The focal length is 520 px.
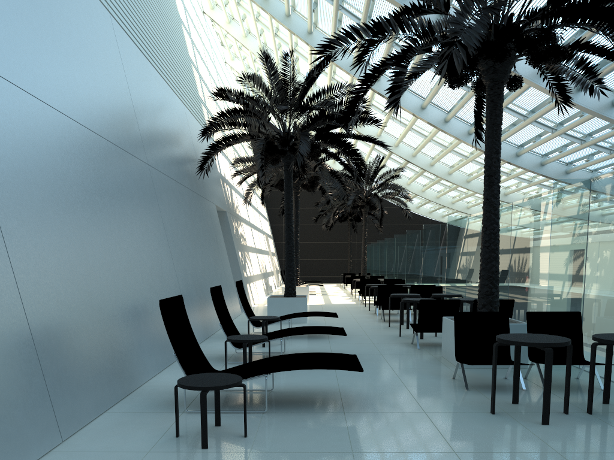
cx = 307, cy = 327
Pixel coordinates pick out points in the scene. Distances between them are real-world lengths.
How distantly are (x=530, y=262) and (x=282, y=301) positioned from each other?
19.8ft

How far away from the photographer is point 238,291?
10.3 meters

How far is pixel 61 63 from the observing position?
20.4ft

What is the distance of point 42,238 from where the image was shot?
191 inches

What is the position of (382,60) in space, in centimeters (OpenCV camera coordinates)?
(119, -422, 828)

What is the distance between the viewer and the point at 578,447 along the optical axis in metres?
4.29

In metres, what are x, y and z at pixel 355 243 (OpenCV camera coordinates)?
(3.49, -6.06, 37.83)

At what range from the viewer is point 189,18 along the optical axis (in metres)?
18.7

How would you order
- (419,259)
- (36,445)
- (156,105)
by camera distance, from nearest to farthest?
1. (36,445)
2. (156,105)
3. (419,259)

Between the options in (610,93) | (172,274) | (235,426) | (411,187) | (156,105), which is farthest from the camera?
(411,187)

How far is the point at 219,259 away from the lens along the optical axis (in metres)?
14.0

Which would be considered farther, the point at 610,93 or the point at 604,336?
the point at 610,93

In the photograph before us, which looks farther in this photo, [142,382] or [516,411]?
[142,382]

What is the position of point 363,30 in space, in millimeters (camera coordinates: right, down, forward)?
(806, -4219, 7434)

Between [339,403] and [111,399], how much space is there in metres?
2.43

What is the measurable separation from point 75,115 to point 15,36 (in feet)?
3.77

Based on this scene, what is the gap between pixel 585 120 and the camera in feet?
46.3

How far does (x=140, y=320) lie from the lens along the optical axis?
6.96 m

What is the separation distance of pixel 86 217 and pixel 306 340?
17.0 feet

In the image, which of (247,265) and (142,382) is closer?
(142,382)

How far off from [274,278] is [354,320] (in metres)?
17.3

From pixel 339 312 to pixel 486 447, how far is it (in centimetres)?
1184

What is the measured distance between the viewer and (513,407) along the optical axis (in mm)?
5481
